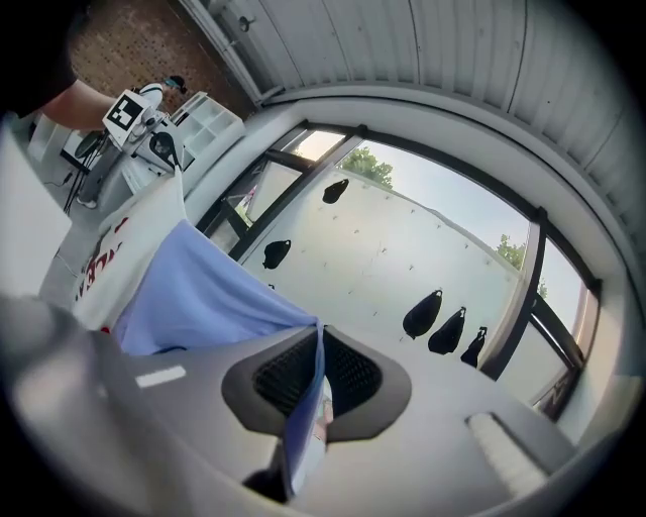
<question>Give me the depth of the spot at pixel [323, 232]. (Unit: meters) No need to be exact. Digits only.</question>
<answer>1.03</answer>
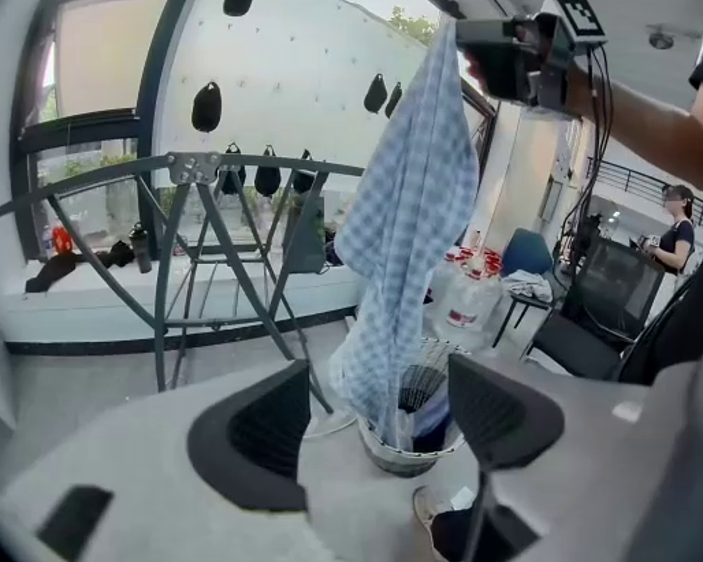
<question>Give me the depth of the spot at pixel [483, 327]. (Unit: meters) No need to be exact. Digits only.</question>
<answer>1.42</answer>
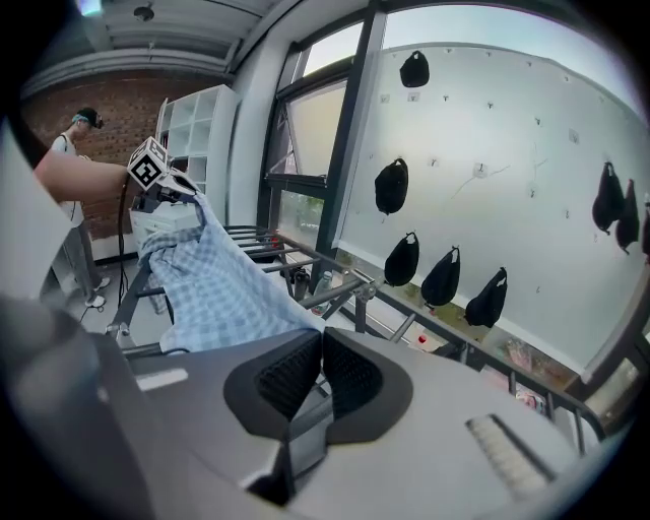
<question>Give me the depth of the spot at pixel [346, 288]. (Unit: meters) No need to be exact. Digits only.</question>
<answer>0.31</answer>
